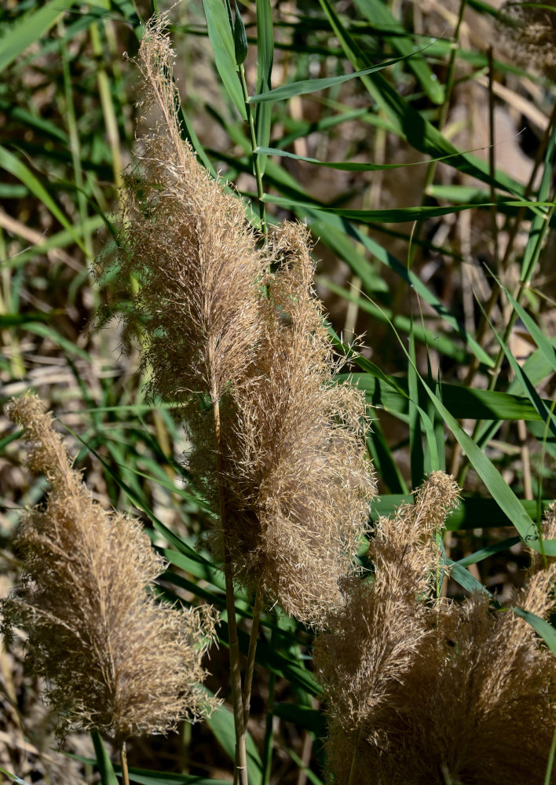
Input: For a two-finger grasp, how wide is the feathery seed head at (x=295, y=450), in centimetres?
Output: Approximately 8.9 cm.
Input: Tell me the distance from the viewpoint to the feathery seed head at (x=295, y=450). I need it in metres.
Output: Approximately 0.745 m.
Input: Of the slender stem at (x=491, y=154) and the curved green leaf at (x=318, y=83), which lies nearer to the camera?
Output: The curved green leaf.
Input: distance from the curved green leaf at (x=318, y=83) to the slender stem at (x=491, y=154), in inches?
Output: Approximately 9.4 in.
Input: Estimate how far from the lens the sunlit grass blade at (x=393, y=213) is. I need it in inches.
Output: Approximately 33.8 in.
